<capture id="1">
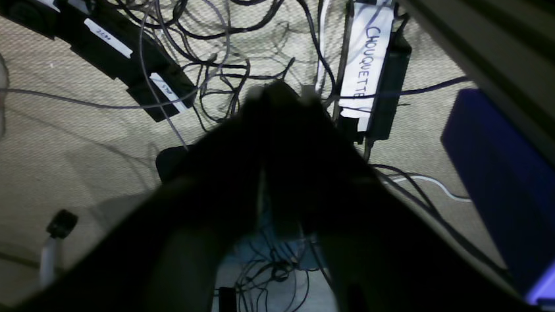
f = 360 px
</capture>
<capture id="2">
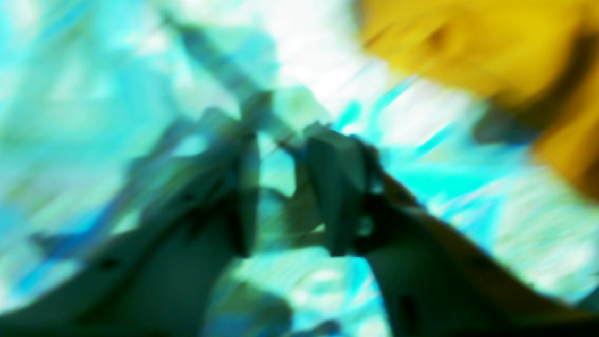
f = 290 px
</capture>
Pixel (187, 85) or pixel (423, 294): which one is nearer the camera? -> pixel (423, 294)
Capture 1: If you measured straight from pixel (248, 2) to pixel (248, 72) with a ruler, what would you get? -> 128mm
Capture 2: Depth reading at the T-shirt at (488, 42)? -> 127mm
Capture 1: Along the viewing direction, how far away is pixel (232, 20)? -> 598mm
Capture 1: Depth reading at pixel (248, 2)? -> 568mm
